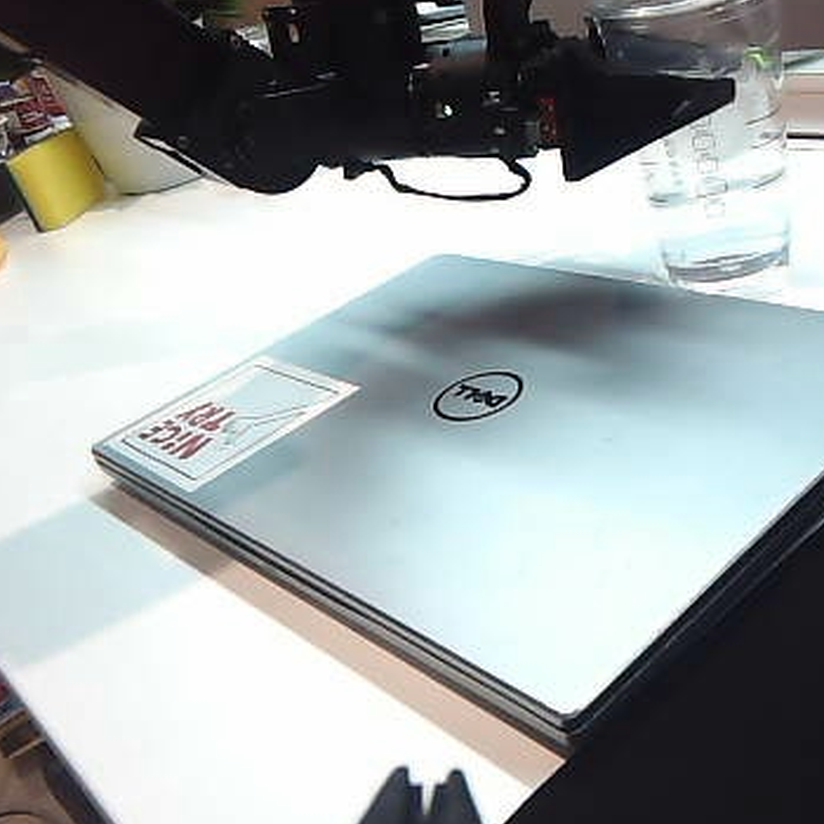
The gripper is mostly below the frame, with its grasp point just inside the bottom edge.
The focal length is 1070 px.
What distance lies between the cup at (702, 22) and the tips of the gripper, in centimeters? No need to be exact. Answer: The gap from the gripper tips to the cup at (702, 22) is around 43 cm.
